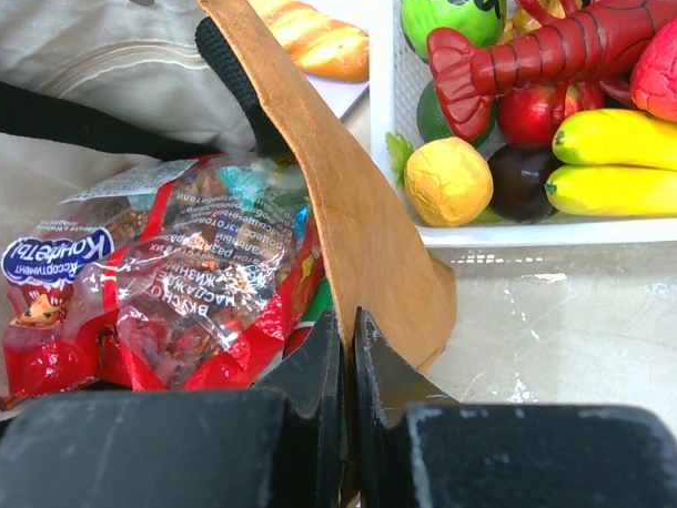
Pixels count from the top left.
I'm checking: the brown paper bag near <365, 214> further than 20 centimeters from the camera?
no

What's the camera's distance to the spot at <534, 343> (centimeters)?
37.3

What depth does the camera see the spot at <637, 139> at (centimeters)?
27.1

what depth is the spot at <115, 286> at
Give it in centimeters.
22.0

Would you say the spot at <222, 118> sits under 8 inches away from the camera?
no

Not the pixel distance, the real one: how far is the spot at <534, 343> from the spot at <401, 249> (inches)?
9.5

